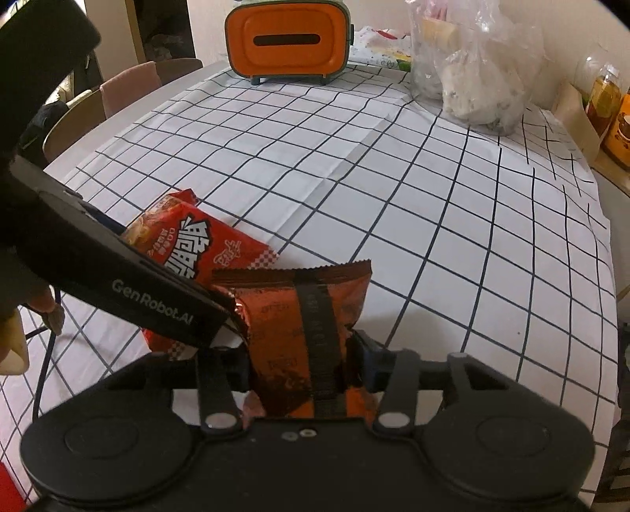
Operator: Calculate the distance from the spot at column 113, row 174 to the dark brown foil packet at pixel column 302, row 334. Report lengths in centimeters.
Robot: 31.9
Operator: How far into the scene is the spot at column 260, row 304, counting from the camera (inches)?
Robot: 4.7
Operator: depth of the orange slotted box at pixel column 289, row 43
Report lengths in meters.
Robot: 0.344
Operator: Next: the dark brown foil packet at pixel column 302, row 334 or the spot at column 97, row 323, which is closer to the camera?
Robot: dark brown foil packet at pixel column 302, row 334
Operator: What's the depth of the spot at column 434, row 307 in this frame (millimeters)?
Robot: 181
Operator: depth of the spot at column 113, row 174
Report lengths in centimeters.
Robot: 28.3
